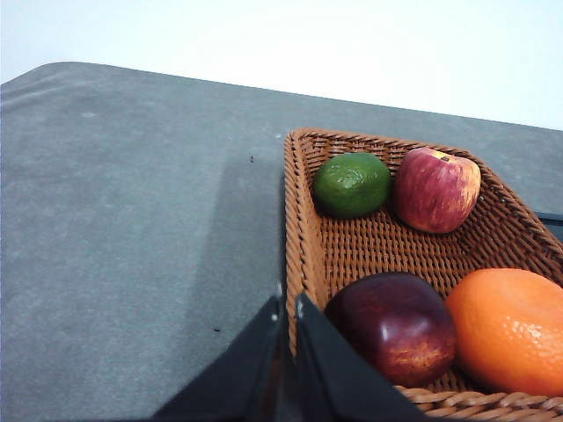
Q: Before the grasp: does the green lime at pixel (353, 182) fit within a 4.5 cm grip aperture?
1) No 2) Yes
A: 1) No
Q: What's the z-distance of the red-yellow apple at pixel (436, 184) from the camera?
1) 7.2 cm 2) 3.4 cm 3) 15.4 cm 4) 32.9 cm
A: 4) 32.9 cm
